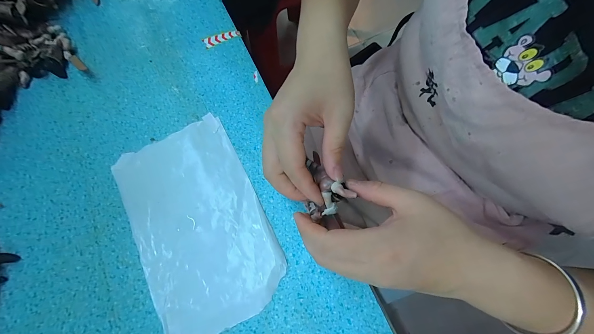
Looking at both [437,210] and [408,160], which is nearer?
[437,210]

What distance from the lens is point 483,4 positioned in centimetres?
18.0

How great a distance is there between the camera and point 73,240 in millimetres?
237

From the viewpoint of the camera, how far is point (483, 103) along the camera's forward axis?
19.5cm

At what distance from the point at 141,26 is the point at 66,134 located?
0.158 meters

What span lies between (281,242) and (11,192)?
0.892 feet

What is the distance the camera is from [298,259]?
0.238m

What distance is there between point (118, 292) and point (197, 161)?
13.5 centimetres

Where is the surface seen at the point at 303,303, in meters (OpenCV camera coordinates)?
(0.006, 0.121, 0.224)

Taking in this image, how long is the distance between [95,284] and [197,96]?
20.8 cm

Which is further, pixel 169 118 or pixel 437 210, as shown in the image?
pixel 169 118

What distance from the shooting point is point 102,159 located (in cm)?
26.3

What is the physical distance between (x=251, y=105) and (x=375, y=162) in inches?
7.34

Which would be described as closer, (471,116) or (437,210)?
(437,210)

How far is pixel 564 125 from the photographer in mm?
161

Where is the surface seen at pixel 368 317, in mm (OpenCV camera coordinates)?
(63, 132, 222)

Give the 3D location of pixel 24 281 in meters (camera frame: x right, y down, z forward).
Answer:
(-0.242, 0.101, 0.225)

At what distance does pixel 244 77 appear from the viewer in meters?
0.302

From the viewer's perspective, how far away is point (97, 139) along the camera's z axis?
270 millimetres

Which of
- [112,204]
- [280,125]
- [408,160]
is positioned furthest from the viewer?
[408,160]

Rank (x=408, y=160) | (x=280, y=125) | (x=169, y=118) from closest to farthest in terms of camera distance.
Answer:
(x=280, y=125) → (x=169, y=118) → (x=408, y=160)

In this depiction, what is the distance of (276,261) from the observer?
23.2cm

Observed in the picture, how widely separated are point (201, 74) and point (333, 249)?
0.250 m
